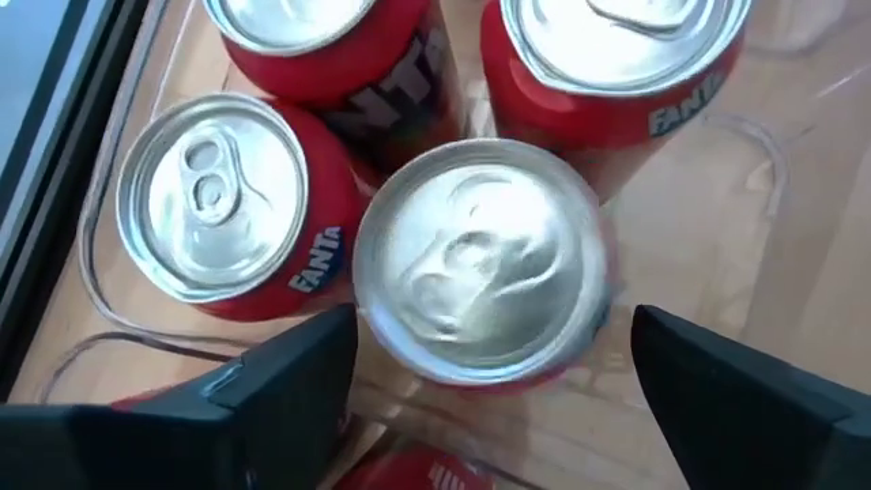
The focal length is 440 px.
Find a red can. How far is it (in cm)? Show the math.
Position in the image: (477, 266)
Edges: (352, 278), (605, 248)
Apparent size = √((605 − 352)² + (278 − 248)²) = 255 px
Real size ≈ 5.7 cm
Depth = focal length × real size ÷ apparent size = 440 × 5.7 ÷ 255 = 9.8 cm
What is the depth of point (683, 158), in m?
0.213
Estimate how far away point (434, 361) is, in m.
0.095
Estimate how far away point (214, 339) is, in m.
0.243
